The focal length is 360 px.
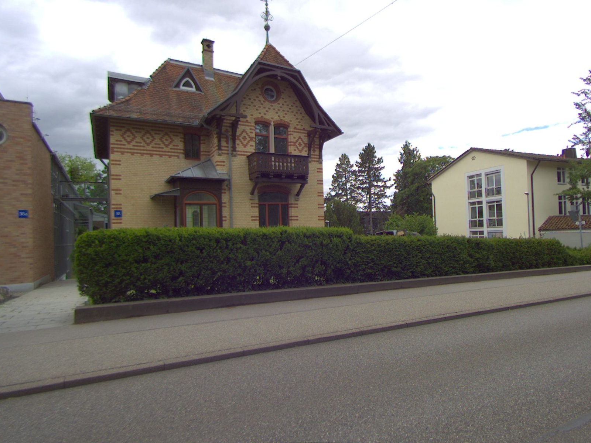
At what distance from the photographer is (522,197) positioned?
1262 inches

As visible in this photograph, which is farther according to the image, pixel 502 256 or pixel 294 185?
pixel 294 185

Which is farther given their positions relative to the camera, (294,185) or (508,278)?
(294,185)

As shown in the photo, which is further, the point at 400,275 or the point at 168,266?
the point at 400,275

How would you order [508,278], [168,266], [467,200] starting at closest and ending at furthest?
1. [168,266]
2. [508,278]
3. [467,200]

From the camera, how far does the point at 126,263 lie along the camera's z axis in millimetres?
7348

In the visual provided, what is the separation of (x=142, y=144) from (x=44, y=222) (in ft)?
22.0

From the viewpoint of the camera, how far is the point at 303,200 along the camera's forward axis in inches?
761

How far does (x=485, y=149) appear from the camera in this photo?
35761mm

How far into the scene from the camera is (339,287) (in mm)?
9256

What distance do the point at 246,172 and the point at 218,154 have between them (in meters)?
1.53

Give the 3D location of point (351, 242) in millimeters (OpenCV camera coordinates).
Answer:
(1588, 572, 10108)

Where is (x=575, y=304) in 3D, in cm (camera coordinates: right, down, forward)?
(597, 170, 738)

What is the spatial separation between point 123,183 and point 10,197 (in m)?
3.99

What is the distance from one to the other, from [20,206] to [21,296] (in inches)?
247

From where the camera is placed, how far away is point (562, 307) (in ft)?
23.2

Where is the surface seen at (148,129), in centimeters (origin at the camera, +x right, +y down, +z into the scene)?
(-676, -407, 1731)

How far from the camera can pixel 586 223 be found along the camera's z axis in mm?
24954

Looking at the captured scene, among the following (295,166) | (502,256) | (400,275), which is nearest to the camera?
(400,275)

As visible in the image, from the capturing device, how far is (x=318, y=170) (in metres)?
19.8

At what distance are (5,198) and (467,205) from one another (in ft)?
124

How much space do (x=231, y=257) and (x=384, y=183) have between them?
207 feet

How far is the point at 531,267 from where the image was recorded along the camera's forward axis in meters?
13.3
